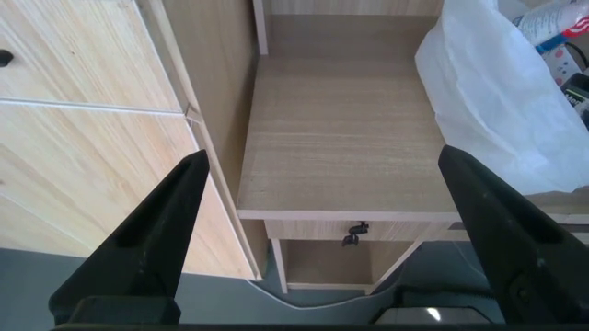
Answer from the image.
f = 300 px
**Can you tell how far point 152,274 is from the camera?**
Approximately 8.2 cm.

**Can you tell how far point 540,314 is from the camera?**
Approximately 7.5 cm.

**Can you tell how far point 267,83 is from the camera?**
Approximately 52.8 cm.

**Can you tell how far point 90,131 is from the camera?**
Approximately 39.0 cm.

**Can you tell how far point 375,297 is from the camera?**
Approximately 99.5 cm.

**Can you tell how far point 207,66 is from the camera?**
Approximately 37.0 cm.

